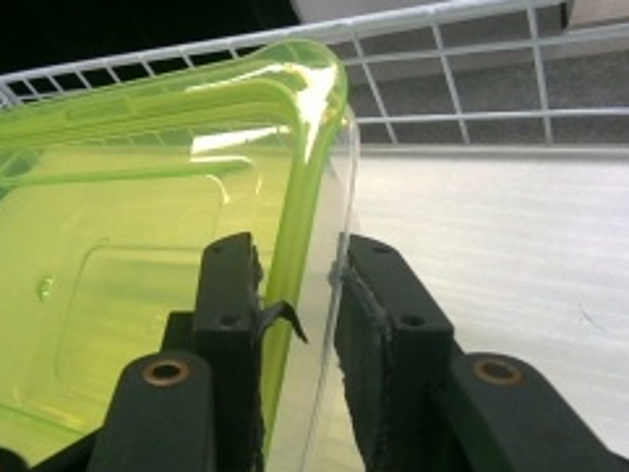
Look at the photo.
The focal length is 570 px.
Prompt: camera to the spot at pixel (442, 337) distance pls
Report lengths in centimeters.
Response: about 7.6 cm

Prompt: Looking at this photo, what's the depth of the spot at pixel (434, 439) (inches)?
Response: about 3.0 in

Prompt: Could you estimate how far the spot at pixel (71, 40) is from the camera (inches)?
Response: about 48.0 in

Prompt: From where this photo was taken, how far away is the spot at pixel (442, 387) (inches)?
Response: about 3.0 in

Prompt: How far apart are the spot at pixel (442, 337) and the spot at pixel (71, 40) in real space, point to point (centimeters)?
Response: about 135.1 cm

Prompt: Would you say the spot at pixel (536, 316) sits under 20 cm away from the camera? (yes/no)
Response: yes

